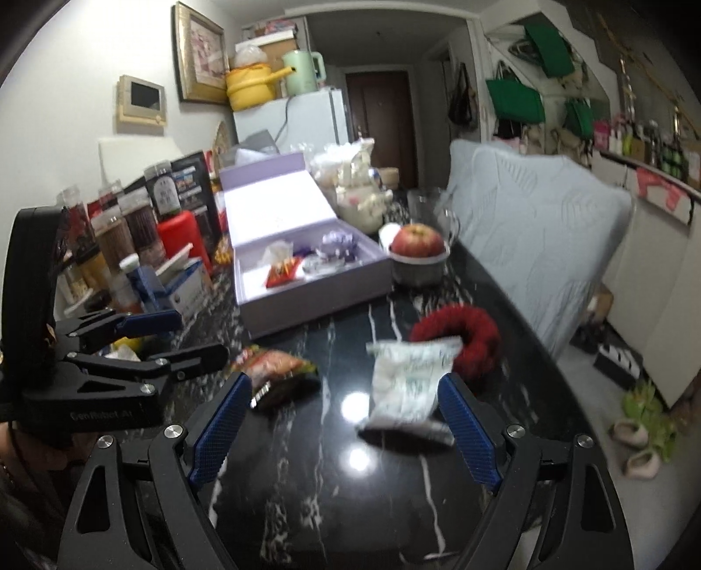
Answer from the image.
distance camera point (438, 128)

2.729 metres

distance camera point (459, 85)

1.608 metres

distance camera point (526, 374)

0.238 metres

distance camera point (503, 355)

0.266 metres

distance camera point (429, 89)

2.539 metres

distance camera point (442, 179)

3.056 metres

